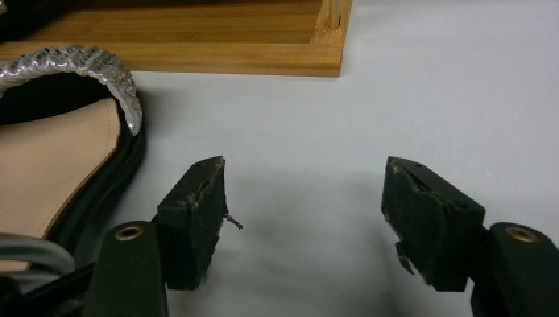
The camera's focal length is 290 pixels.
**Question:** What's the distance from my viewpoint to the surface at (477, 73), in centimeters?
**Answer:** 15.6 centimeters.

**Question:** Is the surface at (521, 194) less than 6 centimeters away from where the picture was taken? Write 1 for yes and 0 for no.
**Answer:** 0

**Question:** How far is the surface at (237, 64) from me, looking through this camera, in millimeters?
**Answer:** 179 millimeters.

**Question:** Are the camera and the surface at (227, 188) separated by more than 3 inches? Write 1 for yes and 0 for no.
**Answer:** 1

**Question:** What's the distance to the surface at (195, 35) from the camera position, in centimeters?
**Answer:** 21.4 centimeters.

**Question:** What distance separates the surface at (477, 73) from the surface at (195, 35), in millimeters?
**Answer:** 187 millimeters.

